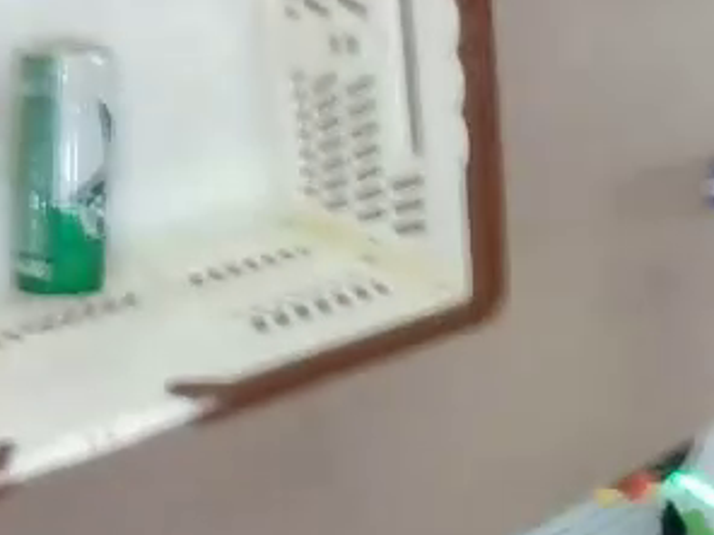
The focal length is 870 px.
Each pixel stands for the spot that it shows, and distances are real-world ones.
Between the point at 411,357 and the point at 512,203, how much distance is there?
140 millimetres

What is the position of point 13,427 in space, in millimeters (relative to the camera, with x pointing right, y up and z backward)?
(-137, -62, -325)

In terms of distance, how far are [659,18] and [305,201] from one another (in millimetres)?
375

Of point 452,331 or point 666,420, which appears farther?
point 666,420

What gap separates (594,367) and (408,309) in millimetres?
419

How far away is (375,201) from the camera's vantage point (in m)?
0.457

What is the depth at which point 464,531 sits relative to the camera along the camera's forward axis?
722mm

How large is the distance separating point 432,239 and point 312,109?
0.124 m

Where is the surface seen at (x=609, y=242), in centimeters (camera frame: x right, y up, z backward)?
(21.4, 2.4, -72.6)

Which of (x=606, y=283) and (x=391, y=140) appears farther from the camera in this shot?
(x=606, y=283)

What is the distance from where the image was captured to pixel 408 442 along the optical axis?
665mm

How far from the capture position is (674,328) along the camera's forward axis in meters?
0.810

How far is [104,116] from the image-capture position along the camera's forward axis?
0.435 metres

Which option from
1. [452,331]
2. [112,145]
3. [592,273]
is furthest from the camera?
[592,273]

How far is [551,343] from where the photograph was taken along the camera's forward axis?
0.721 metres

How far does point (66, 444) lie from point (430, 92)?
218mm

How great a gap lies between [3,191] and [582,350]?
1.631 feet

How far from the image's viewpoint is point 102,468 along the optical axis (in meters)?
0.533

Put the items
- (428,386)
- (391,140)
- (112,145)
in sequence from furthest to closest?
(428,386) > (112,145) > (391,140)

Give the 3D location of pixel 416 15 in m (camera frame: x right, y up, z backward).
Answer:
(0.026, 0.114, -0.385)

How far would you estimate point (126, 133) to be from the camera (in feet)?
1.605

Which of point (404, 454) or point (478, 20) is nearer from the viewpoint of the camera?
point (478, 20)

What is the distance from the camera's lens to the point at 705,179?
0.780m
